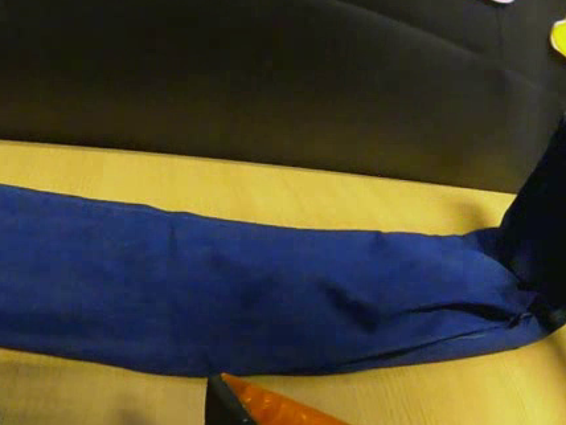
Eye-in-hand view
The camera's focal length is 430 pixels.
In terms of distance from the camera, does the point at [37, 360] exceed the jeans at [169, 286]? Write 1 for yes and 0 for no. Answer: 0
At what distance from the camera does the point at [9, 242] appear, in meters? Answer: 0.289
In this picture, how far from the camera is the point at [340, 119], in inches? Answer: 20.2
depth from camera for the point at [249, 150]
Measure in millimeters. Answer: 522
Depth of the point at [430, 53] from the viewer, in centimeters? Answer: 46.2
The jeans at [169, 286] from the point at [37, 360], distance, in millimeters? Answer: 120
